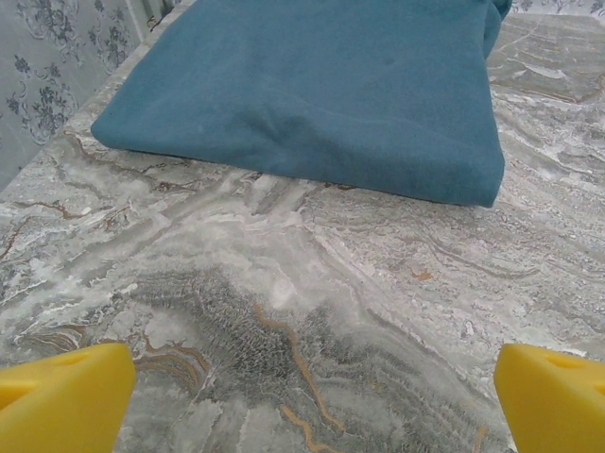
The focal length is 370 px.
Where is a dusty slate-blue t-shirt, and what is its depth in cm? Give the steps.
Position in the image: (360, 93)
Edges: (121, 88), (491, 103)
Size in the image = sqrt((491 - 121)^2 + (103 - 88)^2) = 370 px
Physical size: about 21.3 cm
Depth = focal length * physical size / size in the image = 370 * 21.3 / 370 = 21.3 cm
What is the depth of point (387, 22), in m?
0.251
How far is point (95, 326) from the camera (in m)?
0.163
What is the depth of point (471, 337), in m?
0.154
